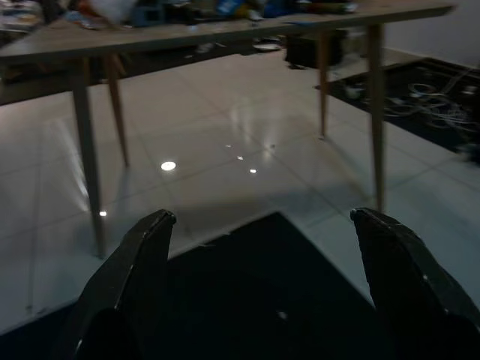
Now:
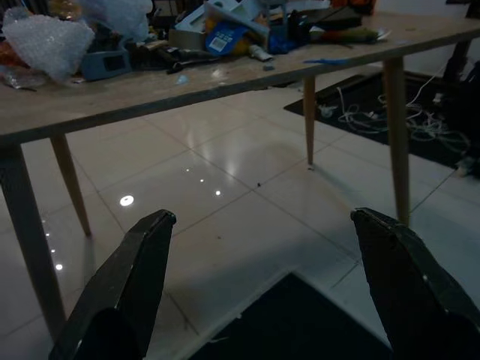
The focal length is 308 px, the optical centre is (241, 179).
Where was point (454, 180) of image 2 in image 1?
[455, 163]
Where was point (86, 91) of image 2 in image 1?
[131, 32]
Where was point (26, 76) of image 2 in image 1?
[96, 23]
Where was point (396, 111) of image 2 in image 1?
[378, 78]
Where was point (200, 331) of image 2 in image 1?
[196, 238]
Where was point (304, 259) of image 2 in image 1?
[292, 204]
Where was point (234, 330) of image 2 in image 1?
[221, 241]
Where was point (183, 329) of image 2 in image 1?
[183, 235]
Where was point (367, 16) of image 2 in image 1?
out of view
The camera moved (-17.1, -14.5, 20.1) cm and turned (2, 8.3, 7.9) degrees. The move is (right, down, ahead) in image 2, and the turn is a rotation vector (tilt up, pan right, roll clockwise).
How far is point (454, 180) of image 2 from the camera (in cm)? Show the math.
In image 1: (455, 163)
Lens distortion: small
Corrected for the turn = (455, 163) rotated by (-2, -8.3, -7.9) degrees = (391, 151)
Parallax in x = 391 - 454 = -63 px
Pixels from centre = 391 - 241 = 150 px
Depth = (focal length * move right - pixels from centre * move ahead) / parallax = (308 * (-17.1) - 150 * 20.1) / (-63) = (-5266.8 - 3015) / (-63) = -8281.8 / (-63) = 131.5 cm
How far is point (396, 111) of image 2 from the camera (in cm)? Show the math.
In image 1: (378, 78)
Lens distortion: small
Corrected for the turn = (378, 78) rotated by (-2, -8.3, -7.9) degrees = (313, 80)
Parallax in x = 313 - 396 = -83 px
Pixels from centre = 313 - 241 = 72 px
Depth = (focal length * move right - pixels from centre * move ahead) / parallax = (308 * (-17.1) - 72 * 20.1) / (-83) = (-5266.8 - 1447.2) / (-83) = -6714 / (-83) = 80.9 cm
